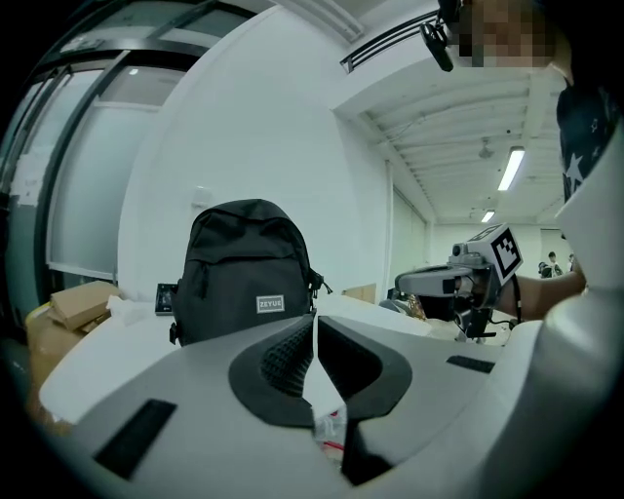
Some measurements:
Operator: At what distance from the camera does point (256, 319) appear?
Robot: That's 9.3 in.
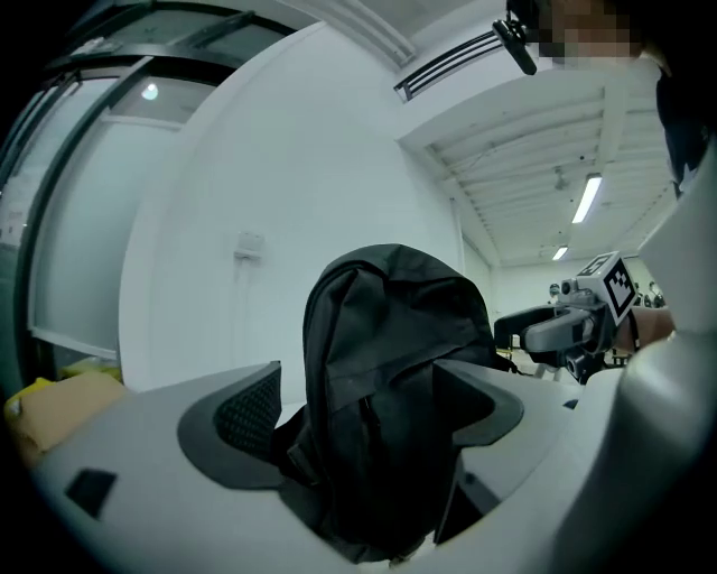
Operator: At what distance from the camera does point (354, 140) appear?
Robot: That's 32.1 in.
